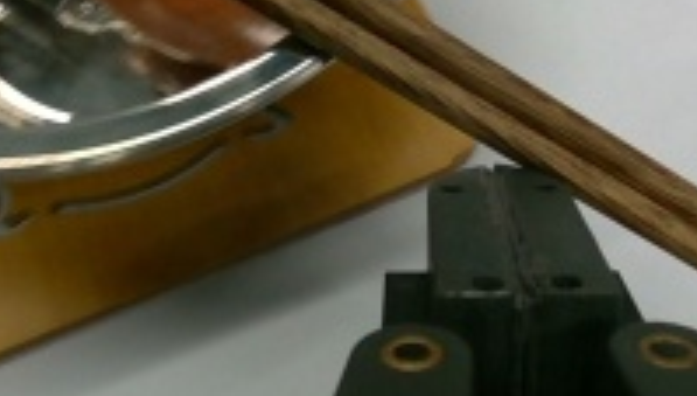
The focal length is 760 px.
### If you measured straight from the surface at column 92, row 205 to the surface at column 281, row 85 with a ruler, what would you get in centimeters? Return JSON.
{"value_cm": 6.0}

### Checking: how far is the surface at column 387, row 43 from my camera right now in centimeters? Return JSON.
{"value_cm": 9.5}

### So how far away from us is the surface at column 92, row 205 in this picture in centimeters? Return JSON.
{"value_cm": 15.2}

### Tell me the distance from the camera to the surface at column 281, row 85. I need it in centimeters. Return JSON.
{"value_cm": 11.0}

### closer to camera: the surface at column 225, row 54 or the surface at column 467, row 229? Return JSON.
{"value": "surface at column 467, row 229"}

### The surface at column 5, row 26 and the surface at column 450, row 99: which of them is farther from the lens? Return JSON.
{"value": "surface at column 5, row 26"}

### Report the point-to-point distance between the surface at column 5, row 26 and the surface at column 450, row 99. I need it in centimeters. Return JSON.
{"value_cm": 11.5}

